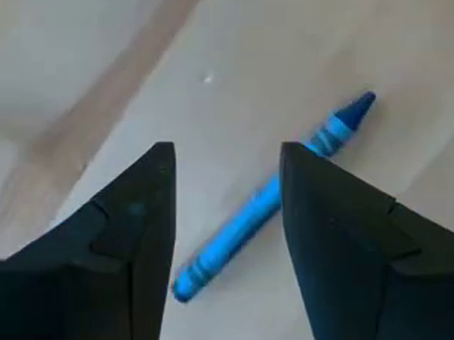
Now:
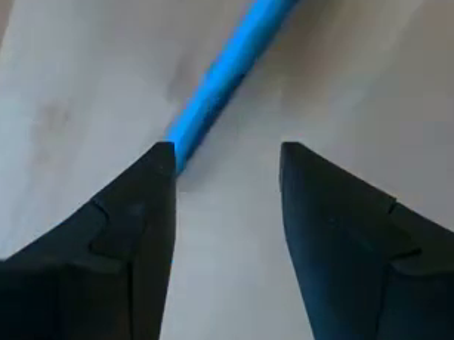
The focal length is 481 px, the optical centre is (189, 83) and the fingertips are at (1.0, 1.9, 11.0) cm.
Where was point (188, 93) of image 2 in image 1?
[236, 209]
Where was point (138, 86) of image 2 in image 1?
[199, 195]
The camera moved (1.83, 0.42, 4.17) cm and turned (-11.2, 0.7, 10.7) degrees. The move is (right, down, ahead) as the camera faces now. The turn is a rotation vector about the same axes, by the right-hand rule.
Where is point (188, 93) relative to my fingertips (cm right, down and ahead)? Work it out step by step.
Same point in image 1: (236, 209)
Lens distortion: small
With the camera's turn undone = (236, 209) rotated by (11.2, -0.7, -10.7) degrees = (242, 103)
Shift in x = 242 - 188 = 54 px
Pixels from centre = 242 - 189 = 53 px
Depth = (focal length * move right - pixels from centre * move ahead) / shift = (481 * 1.83 - 53 * 4.17) / 54 = (880.23 - 221.01) / 54 = 659.22 / 54 = 12.2 cm
Right of the camera = (x - centre x) * depth / focal length = (188 - 189) * 12.2 / 481 = 0.0 cm
Down from the camera = (y - centre y) * depth / focal length = (93 - 83) * 12.2 / 481 = 0.3 cm
Offset = (right, down, depth) - fingertips = (0.0, 0.3, 12.2) - (1.0, 1.9, 11.0) = (-1.0, -1.6, 1.2) cm
Would the fingertips close on that exact spot? no
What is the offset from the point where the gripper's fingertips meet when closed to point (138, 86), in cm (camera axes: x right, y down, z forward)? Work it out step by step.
Same point in image 1: (199, 195)
Lens distortion: small
With the camera's turn undone = (199, 195) rotated by (11.2, -0.7, -10.7) degrees = (204, 96)
Shift in x = 204 - 138 = 66 px
Pixels from centre = 204 - 189 = 15 px
Depth = (focal length * move right - pixels from centre * move ahead) / shift = (481 * 1.83 - 15 * 4.17) / 66 = (880.23 - 62.55) / 66 = 817.68 / 66 = 12.4 cm
Right of the camera = (x - centre x) * depth / focal length = (138 - 189) * 12.4 / 481 = -1.3 cm
Down from the camera = (y - centre y) * depth / focal length = (86 - 83) * 12.4 / 481 = 0.1 cm
Offset = (right, down, depth) - fingertips = (-1.3, 0.1, 12.4) - (1.0, 1.9, 11.0) = (-2.3, -1.8, 1.4) cm
Would the fingertips close on that exact spot? no
